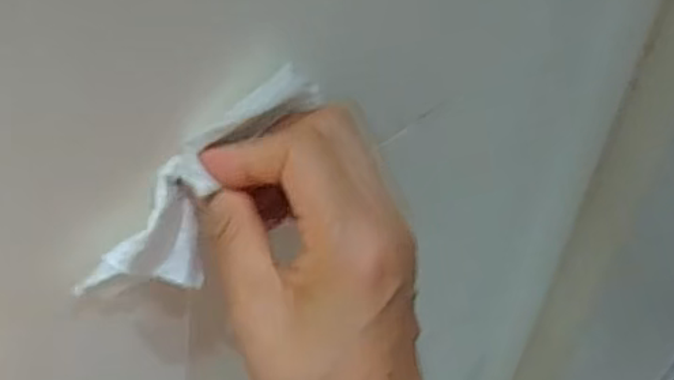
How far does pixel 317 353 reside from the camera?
258 mm

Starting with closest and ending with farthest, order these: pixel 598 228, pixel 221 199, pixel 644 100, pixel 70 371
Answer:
pixel 221 199
pixel 70 371
pixel 644 100
pixel 598 228

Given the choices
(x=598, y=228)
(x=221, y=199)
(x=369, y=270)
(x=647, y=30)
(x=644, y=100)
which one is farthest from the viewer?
(x=598, y=228)

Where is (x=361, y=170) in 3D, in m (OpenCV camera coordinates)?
(0.009, -0.007, 0.278)

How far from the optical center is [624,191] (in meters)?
0.650

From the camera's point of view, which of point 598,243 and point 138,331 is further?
point 598,243

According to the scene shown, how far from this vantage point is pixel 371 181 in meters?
0.277

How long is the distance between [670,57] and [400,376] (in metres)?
0.407

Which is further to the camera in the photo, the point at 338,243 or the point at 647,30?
the point at 647,30

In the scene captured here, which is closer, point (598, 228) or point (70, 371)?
point (70, 371)

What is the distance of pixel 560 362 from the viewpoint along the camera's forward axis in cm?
83.6

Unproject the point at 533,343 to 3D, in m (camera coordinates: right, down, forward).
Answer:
(0.203, 0.160, 0.825)

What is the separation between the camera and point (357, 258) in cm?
25.3

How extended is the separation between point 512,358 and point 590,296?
0.138 m

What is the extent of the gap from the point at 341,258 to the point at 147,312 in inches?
4.84

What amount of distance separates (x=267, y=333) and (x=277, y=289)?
15mm

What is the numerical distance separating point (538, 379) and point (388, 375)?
2.097 ft

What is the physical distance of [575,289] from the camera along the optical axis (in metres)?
0.737

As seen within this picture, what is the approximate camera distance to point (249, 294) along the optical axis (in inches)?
10.80

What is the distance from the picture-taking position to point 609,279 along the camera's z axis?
734 mm

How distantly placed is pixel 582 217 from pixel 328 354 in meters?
0.482

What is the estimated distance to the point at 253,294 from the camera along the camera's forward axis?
27.4 cm

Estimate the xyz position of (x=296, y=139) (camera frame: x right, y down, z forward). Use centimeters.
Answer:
(-1.4, -1.7, 26.5)
